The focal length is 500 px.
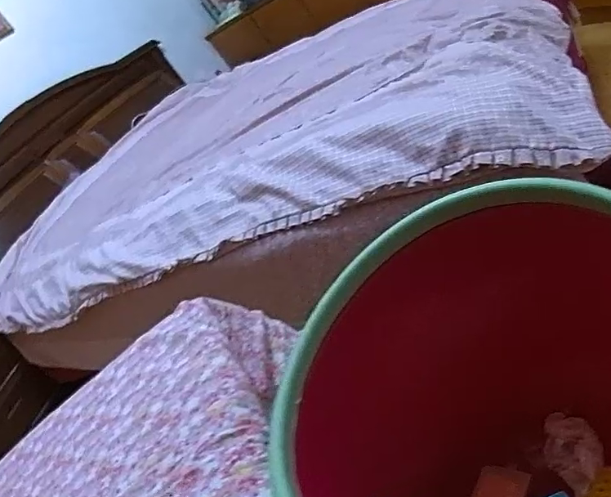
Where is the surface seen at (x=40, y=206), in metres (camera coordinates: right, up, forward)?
(-1.214, 0.257, 2.135)

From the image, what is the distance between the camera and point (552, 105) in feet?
1.87

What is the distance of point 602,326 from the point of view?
0.944ft

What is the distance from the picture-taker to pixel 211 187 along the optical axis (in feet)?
3.25

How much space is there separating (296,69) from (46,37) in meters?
1.73

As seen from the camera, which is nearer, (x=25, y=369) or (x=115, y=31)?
(x=25, y=369)

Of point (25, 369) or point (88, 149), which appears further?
point (88, 149)

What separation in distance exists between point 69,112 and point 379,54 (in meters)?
1.90

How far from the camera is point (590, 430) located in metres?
0.35

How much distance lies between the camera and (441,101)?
0.66m

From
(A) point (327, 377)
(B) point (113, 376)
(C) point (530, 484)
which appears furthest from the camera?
(B) point (113, 376)

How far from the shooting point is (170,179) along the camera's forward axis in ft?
4.63

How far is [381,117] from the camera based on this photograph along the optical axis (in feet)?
2.39

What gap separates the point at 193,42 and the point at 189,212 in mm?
2723

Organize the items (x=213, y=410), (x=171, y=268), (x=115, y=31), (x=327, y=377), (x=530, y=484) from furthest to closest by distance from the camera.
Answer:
(x=115, y=31)
(x=171, y=268)
(x=530, y=484)
(x=213, y=410)
(x=327, y=377)

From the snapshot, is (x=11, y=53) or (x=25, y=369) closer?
(x=25, y=369)

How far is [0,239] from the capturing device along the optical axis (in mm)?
1965

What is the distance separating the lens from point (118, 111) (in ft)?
8.55

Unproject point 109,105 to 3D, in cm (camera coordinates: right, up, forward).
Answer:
(-104.7, 84.8, 259.7)

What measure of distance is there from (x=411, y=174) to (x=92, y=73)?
97.84 inches

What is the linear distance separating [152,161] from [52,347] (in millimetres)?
760

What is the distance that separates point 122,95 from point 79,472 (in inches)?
106.27

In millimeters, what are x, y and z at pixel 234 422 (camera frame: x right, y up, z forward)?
(-44, -106, 296)
